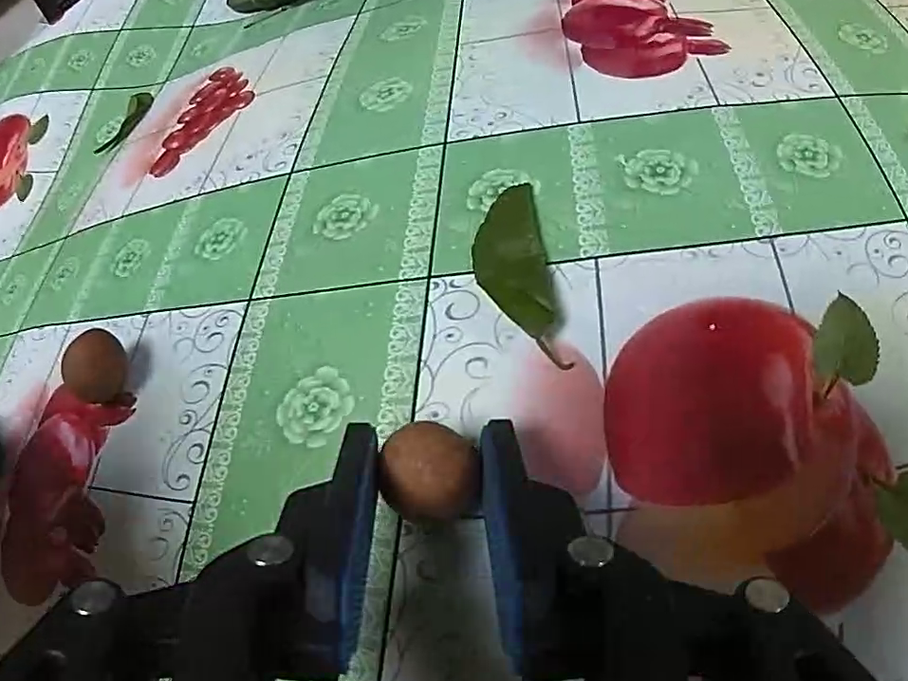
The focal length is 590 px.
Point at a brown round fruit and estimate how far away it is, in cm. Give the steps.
Position in the image: (428, 469)
Edges: (428, 421), (428, 521)
Span in pixels = 521 − 421 = 100 px
Real span ≈ 1.9 cm
Depth = focal length × real span / span in pixels = 590 × 1.9 / 100 = 11.2 cm
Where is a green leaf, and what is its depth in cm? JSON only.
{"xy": [844, 349], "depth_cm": 11.1}
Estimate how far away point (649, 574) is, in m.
0.068
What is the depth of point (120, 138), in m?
0.302
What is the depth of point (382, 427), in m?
0.140
